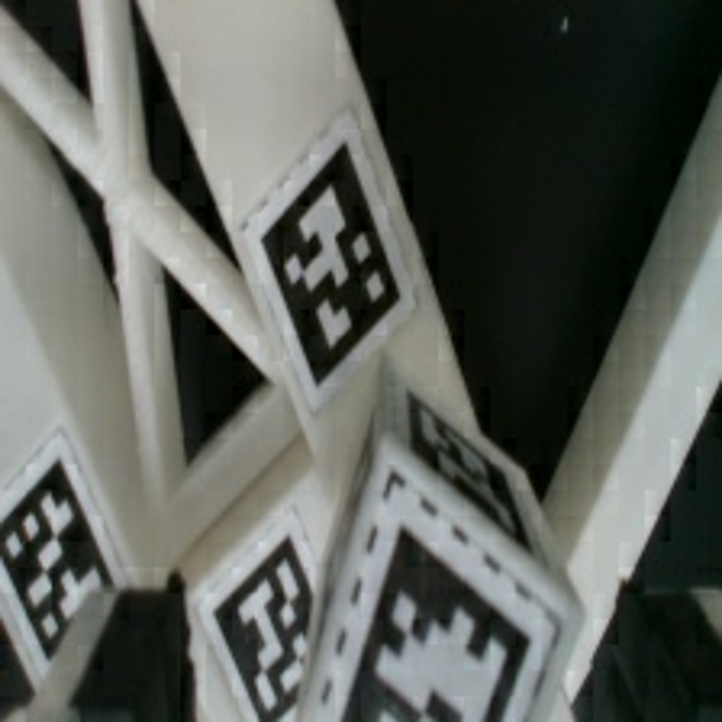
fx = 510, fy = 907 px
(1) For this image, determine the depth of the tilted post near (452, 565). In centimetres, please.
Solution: 6.8
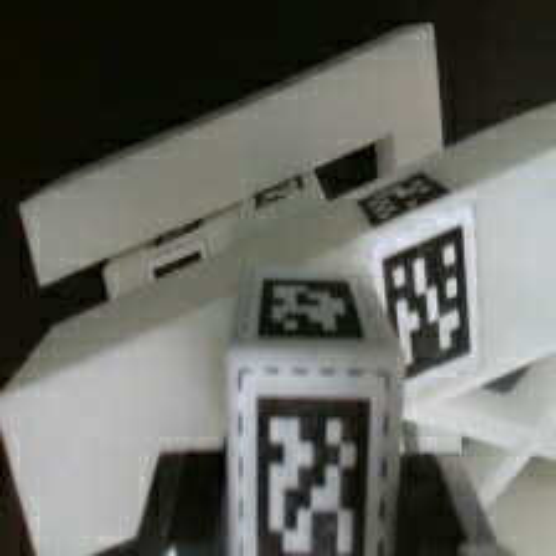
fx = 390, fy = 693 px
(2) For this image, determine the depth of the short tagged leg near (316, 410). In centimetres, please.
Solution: 6.4
